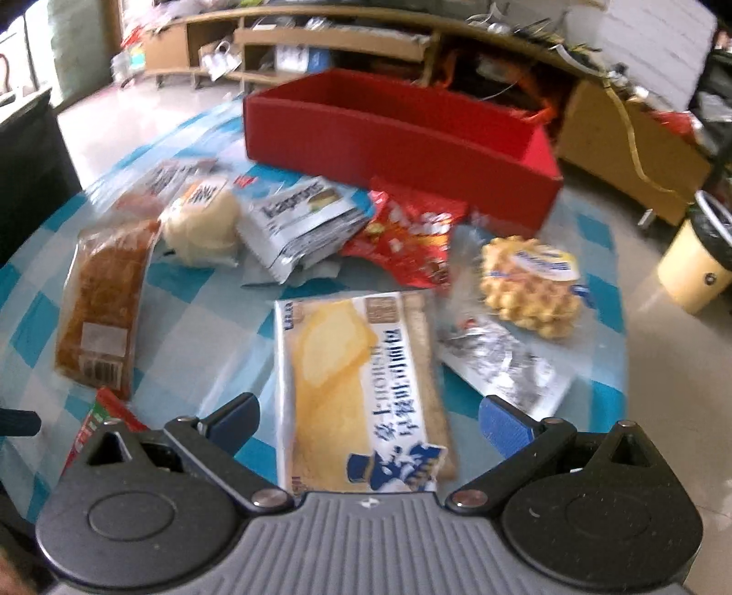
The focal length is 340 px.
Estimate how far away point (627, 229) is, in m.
0.816
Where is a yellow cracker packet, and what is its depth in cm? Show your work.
Location: (357, 384)
Edges: (275, 397), (439, 390)
Size in the image = sqrt((439 - 275)^2 + (397 - 390)^2) = 164 px
True size ≈ 8.3 cm
Depth = focal length * true size / size in the image = 340 * 8.3 / 164 = 17.2 cm
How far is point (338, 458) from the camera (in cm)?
14.9
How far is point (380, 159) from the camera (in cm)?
25.9
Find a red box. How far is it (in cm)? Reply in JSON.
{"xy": [394, 132], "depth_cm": 23.8}
